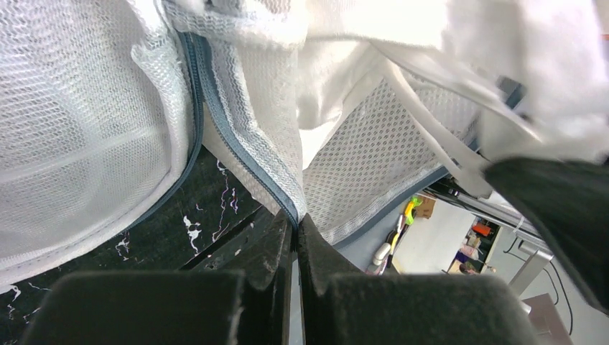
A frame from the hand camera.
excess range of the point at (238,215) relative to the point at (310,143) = 9.6 cm.
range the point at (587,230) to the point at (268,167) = 10.3 cm.
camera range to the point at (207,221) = 23.9 cm.
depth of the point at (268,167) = 11.5 cm.
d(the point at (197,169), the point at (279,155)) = 11.0 cm.
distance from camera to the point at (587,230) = 9.3 cm.
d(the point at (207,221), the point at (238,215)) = 3.5 cm.
